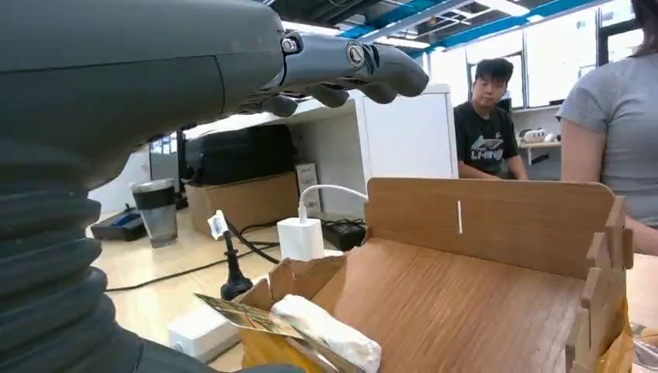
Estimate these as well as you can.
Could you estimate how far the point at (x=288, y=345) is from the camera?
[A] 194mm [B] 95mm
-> [A]
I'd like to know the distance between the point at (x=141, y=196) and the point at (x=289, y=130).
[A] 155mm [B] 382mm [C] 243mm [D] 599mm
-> [B]
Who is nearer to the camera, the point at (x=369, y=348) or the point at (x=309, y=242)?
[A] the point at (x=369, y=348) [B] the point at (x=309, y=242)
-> [A]
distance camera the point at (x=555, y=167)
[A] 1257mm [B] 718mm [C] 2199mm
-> [C]
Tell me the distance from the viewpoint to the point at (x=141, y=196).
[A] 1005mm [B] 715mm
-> [B]
